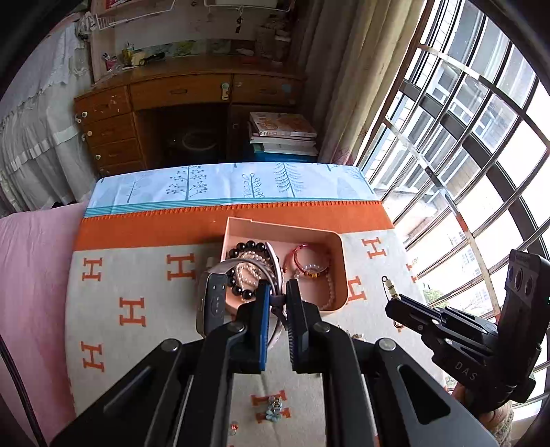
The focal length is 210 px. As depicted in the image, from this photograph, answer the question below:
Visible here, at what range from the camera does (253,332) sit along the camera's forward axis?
0.08m

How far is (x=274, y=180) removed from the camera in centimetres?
42.8

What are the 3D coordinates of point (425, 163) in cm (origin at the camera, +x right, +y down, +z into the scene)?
(50.3, -23.1, 54.3)

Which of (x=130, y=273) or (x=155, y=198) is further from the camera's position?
(x=155, y=198)

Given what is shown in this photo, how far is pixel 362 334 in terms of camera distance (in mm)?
280

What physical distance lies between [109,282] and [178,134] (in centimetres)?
117.6

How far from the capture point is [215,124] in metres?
1.14

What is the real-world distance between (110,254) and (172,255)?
0.391 feet

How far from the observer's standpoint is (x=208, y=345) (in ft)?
0.21

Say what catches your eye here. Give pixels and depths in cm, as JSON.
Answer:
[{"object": "watch", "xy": [215, 302], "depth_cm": 13.7}]

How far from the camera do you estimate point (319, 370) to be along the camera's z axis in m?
0.07

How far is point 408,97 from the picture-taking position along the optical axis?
0.56 meters

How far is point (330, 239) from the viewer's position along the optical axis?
1.082ft

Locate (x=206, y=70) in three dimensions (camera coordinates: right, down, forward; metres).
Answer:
(-0.291, -0.701, 0.675)

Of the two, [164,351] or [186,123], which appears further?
[186,123]

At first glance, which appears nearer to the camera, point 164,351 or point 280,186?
point 164,351

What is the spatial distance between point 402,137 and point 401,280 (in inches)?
22.56

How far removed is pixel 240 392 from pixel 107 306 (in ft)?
0.76
